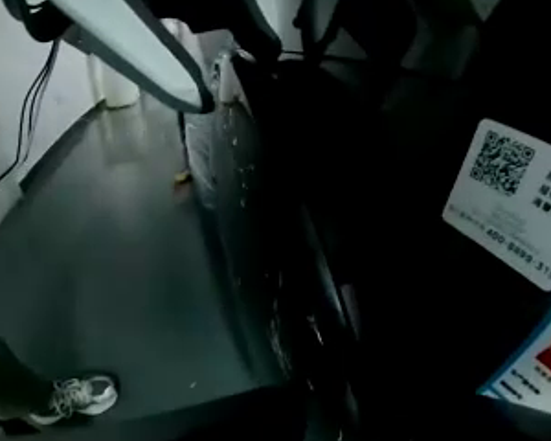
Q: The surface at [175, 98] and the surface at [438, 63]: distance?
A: around 4.9in
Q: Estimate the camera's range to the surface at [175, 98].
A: around 5.7in
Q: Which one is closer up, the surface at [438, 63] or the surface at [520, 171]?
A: the surface at [520, 171]
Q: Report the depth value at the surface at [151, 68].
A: around 5.3in
